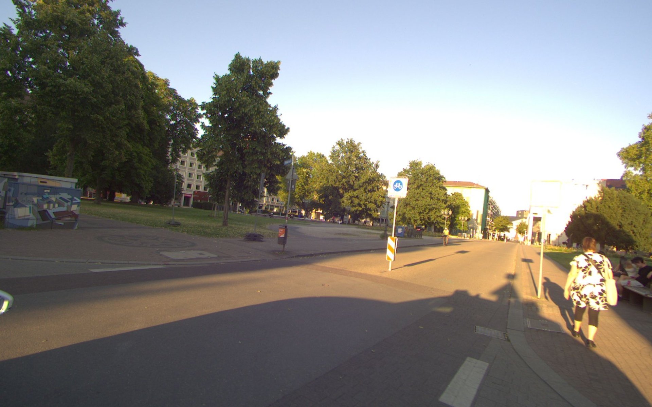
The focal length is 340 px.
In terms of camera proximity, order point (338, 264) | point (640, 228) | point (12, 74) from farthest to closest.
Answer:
point (640, 228), point (12, 74), point (338, 264)

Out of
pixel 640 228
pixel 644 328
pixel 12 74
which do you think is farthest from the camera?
pixel 640 228

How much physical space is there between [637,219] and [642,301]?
264 feet

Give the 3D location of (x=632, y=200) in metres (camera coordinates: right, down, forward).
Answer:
(63.16, -2.45, 69.42)

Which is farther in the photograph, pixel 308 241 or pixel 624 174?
pixel 624 174

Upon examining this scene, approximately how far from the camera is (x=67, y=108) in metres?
19.4

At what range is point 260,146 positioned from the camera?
1791 cm

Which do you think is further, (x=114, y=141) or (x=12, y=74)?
(x=114, y=141)

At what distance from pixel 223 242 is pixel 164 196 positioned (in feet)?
153

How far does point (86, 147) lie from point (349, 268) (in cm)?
2298

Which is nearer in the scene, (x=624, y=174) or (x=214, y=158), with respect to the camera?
(x=214, y=158)

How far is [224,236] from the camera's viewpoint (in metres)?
15.6

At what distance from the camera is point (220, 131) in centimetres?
1721

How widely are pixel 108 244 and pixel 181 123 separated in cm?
4351

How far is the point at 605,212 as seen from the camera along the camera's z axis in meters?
70.0

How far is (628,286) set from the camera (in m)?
9.09

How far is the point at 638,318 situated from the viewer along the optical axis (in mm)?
7436

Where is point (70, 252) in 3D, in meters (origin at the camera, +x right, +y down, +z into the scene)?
(-6.35, 0.94, 8.26)

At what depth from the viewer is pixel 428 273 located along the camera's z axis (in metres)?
11.8

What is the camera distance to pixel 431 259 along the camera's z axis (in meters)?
16.9

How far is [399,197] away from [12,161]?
151 feet

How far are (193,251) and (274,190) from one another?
863 centimetres

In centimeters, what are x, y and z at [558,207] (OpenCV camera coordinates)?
(601, -13, 873)
